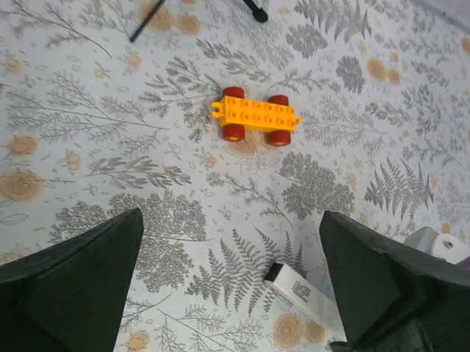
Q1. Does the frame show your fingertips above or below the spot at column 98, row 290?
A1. In the frame, the fingertips are above the spot at column 98, row 290.

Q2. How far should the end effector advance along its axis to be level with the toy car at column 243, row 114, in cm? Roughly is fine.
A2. Measured along the approach axis, the fingertips are short of the toy car at column 243, row 114 by 21 cm.

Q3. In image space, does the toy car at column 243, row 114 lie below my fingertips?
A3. No.

